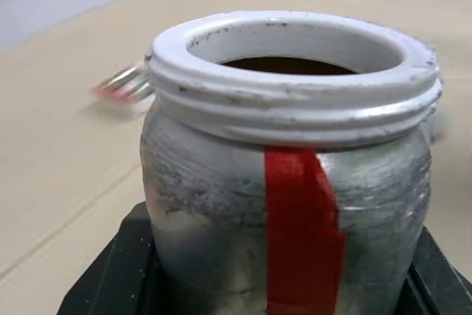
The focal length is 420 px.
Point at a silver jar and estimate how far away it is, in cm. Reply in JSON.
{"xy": [217, 117], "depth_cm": 5.3}
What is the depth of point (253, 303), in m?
0.06
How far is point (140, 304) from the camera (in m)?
0.06
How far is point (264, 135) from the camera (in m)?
0.05
